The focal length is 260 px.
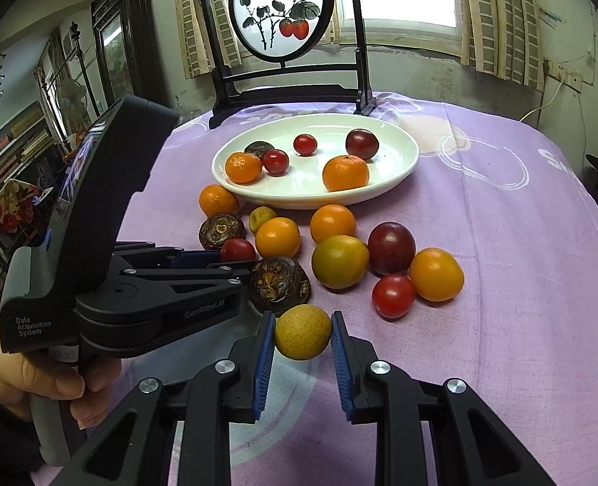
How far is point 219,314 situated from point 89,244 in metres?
0.068

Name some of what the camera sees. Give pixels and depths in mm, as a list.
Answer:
- small yellow-brown fruit (302, 332): 105 mm

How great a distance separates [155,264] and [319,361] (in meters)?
0.133

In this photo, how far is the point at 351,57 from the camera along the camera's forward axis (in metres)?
0.859

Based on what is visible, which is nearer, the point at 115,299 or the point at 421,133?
the point at 115,299

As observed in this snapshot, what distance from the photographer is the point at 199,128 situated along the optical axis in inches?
21.12

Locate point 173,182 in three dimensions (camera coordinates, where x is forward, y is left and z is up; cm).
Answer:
(35.5, 19.4, 9.6)

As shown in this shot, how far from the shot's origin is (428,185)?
260mm

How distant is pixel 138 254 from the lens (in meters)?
0.149

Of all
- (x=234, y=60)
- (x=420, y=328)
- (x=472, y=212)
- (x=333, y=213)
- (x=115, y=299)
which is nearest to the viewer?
(x=115, y=299)

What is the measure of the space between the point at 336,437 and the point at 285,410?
0.034 meters

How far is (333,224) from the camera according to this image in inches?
7.65

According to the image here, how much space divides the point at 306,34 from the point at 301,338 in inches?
19.53

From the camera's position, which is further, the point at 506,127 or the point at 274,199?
the point at 506,127

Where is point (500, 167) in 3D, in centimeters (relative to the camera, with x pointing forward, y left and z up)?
(26.2, -27.7, 10.9)

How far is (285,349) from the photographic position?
0.347ft

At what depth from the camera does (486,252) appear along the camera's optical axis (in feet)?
0.595

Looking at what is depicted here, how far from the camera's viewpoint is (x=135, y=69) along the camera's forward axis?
100.9 centimetres
